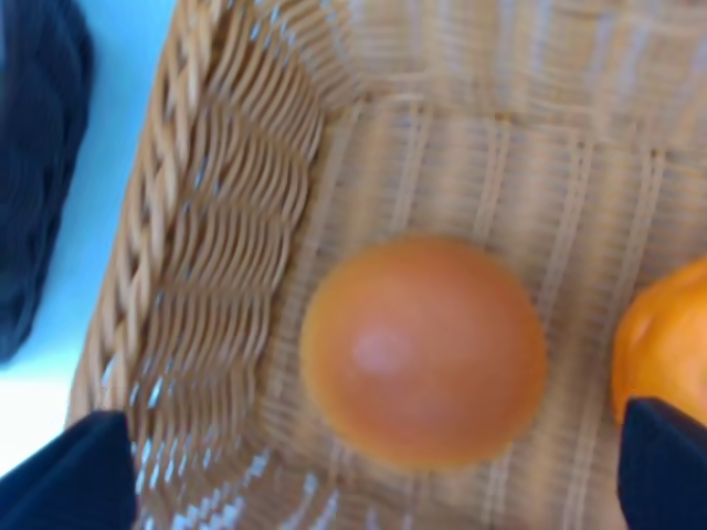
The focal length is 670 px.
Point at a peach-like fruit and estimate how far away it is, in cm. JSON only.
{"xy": [423, 352], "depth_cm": 17.7}
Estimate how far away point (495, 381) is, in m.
0.176
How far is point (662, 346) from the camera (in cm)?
18.0
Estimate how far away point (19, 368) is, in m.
0.249
